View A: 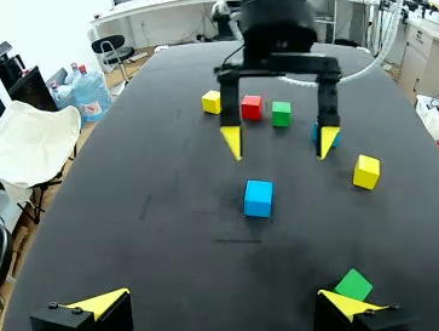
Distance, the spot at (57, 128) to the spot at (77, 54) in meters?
1.53m
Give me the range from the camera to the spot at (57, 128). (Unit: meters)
1.21m
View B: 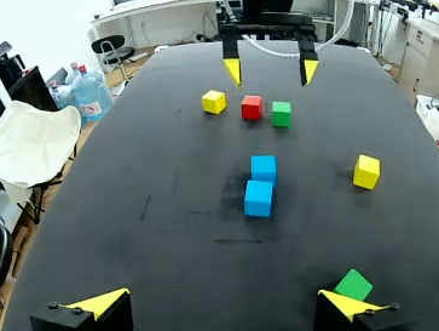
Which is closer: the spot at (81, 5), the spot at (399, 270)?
The spot at (399, 270)
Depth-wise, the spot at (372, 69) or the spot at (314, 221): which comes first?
The spot at (314, 221)
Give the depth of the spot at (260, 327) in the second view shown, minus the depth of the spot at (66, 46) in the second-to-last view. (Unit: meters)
-1.85m
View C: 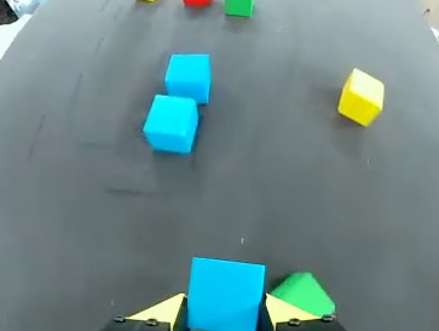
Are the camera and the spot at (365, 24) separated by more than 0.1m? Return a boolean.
True
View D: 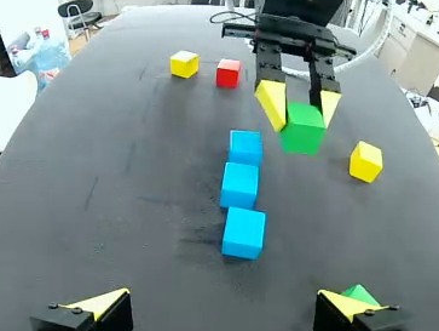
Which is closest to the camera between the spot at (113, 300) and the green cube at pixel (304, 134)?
The spot at (113, 300)
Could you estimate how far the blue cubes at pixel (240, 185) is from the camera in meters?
0.22m
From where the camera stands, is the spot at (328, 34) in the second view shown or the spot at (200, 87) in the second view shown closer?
The spot at (200, 87) in the second view shown
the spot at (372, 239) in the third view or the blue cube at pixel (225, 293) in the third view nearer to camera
The blue cube at pixel (225, 293) in the third view
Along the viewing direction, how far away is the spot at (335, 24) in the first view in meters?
2.42m
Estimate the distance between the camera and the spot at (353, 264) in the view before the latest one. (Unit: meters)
0.16m
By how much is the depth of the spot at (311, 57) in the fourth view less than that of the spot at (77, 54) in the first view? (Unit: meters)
1.99m
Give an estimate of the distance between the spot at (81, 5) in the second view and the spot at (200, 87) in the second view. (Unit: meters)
2.75m
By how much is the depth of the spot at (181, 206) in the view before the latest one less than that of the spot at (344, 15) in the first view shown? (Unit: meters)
2.14m
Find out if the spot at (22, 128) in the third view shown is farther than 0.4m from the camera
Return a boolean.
False
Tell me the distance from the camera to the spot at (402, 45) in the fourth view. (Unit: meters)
1.42m
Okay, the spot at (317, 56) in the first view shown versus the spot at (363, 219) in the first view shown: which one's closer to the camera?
The spot at (317, 56) in the first view shown
